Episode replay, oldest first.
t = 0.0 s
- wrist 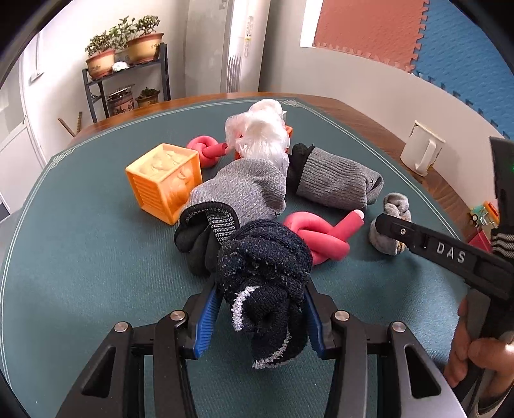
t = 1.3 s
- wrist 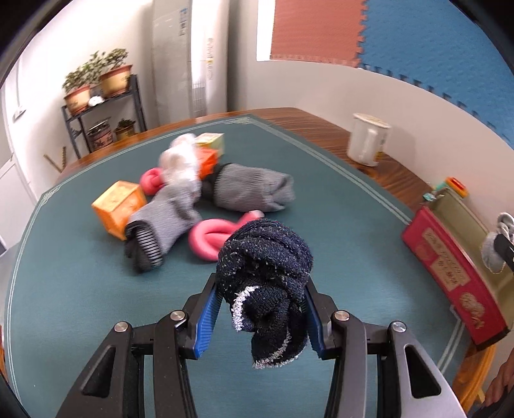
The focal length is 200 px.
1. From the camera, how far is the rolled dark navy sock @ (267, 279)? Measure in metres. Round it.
The depth is 0.09 m.
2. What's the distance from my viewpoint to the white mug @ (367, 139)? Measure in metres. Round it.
That's 0.32 m.
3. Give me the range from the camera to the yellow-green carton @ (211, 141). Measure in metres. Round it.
It's about 0.32 m away.
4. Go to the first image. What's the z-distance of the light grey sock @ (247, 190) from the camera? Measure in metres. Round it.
About 0.15 m.
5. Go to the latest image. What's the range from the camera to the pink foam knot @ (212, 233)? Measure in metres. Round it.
It's 0.20 m away.
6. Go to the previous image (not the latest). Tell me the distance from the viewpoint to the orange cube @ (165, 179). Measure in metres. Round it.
Its depth is about 0.15 m.
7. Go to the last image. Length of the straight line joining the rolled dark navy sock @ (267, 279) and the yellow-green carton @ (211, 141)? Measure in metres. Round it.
approx 0.30 m
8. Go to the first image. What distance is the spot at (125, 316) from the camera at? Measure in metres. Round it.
That's 0.12 m.
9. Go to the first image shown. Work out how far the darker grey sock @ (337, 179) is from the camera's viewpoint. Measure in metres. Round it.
Approximately 0.19 m.
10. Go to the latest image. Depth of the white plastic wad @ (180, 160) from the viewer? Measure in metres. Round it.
Its depth is about 0.21 m.
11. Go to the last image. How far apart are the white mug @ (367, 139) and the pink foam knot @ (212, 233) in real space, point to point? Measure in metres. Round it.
Somewhere around 0.34 m.
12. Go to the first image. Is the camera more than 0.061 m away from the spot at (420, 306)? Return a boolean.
True
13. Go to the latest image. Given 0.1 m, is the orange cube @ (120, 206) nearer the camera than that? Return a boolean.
False
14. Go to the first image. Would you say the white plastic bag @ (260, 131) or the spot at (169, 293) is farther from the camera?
The white plastic bag @ (260, 131), it's more distant.
